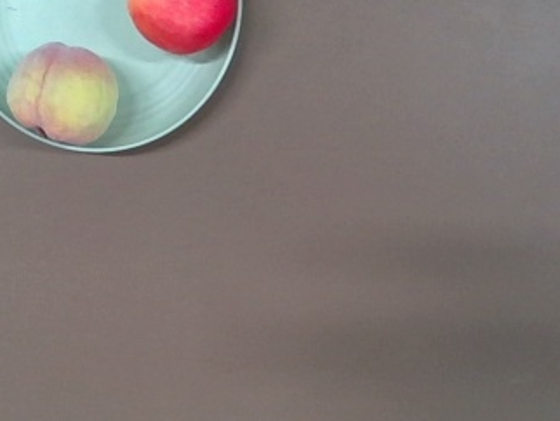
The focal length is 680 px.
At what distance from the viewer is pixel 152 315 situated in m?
0.578

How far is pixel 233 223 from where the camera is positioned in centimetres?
56.9

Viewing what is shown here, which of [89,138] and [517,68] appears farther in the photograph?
[517,68]

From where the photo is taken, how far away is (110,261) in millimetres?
566

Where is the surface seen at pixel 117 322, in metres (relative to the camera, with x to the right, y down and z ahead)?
(-0.142, 0.099, 0.576)

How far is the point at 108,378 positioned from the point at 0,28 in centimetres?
31.3

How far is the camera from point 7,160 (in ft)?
1.774

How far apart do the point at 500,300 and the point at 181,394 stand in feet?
0.940

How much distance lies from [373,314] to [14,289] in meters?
0.312

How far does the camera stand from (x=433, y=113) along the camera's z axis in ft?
1.860

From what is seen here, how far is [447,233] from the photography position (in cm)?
58.7

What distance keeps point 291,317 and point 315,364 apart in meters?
0.049

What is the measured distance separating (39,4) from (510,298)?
46.1 centimetres

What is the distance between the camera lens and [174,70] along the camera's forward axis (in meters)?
0.536

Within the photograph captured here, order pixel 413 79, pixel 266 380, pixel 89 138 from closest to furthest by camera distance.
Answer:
pixel 89 138, pixel 413 79, pixel 266 380

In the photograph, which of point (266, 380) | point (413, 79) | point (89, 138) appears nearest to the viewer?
point (89, 138)

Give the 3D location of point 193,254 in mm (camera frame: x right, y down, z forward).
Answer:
(-74, 38, 571)

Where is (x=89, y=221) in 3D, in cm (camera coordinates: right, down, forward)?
(-16.2, 1.0, 55.7)

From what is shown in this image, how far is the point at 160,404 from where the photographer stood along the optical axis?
595 millimetres

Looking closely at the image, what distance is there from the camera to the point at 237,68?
0.545 metres

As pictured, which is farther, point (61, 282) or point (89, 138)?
point (61, 282)

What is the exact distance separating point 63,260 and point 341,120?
26.2cm
